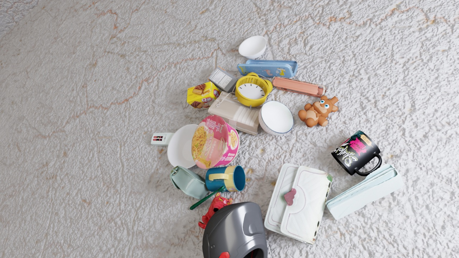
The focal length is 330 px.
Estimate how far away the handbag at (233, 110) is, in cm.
115.2
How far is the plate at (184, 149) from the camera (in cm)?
120.7
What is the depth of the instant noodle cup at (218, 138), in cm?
108.2
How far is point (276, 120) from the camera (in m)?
1.031
